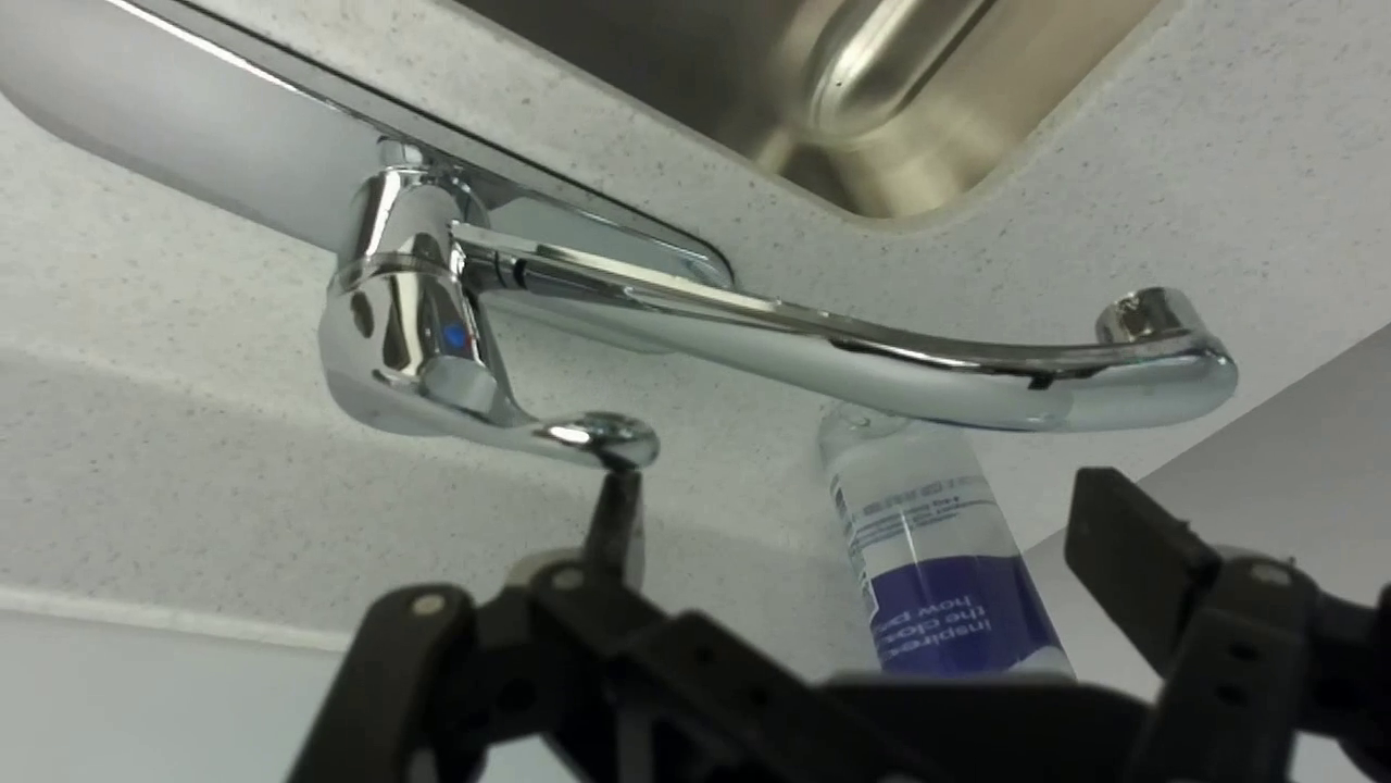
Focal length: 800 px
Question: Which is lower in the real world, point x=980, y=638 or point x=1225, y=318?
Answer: point x=1225, y=318

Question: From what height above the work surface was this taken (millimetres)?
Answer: 255mm

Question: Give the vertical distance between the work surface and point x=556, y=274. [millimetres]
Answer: 67mm

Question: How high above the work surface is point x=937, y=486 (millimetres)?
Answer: 47mm

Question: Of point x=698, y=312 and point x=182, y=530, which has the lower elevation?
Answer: point x=182, y=530

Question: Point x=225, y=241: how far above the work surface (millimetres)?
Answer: 0mm

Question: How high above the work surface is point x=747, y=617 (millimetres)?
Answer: 56mm

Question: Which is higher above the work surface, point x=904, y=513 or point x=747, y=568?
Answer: point x=904, y=513

